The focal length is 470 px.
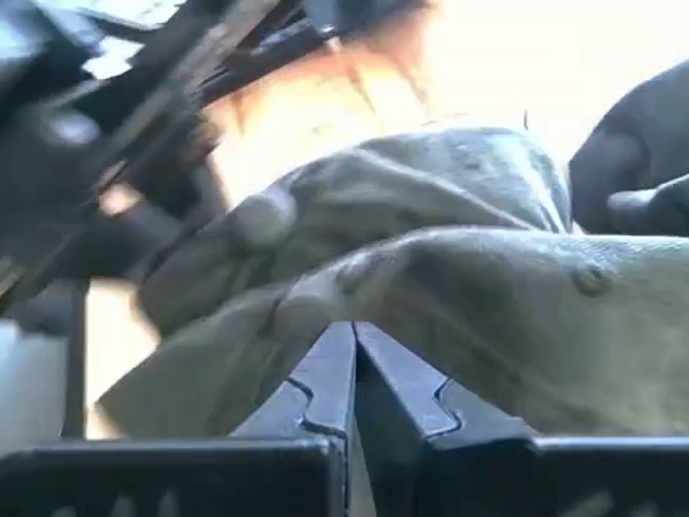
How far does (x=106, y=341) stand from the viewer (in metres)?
0.387

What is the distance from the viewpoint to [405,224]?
0.146 metres

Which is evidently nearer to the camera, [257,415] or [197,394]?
[257,415]

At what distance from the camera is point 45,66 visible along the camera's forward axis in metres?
0.110

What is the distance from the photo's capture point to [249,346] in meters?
0.127

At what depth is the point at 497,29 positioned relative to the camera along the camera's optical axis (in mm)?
431

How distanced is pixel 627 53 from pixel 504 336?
1.176ft

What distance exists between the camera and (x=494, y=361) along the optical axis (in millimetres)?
124

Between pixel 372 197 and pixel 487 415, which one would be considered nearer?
pixel 487 415

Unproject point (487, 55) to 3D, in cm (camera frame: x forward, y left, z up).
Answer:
(42.0, -12.7, 18.1)

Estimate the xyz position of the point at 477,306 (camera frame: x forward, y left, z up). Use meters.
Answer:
(0.123, -0.034, -0.013)

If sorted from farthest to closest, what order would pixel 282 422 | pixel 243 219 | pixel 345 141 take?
pixel 345 141 → pixel 243 219 → pixel 282 422

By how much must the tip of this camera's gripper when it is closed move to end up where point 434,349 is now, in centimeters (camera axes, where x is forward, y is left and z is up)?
(1.5, -2.0, -0.6)

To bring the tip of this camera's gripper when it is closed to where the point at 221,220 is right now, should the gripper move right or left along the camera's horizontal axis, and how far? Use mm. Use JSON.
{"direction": "left", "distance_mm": 43}

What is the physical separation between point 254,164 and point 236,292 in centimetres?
31.4

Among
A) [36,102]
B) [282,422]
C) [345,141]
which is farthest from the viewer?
[345,141]

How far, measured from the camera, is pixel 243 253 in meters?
0.145

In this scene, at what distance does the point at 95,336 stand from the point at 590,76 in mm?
465

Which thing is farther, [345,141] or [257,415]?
[345,141]

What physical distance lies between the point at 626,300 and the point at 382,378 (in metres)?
0.084

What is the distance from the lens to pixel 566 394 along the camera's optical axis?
123 mm

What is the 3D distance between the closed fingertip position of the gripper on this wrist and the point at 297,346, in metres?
0.022

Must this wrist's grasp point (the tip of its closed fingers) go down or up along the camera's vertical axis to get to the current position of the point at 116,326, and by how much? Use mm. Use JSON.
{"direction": "down", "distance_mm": 42}

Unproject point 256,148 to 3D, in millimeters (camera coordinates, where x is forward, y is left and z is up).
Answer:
(448, 87, 108)

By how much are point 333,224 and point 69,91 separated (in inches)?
3.27

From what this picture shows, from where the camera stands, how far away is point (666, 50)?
365 millimetres

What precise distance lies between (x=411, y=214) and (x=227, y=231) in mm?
58
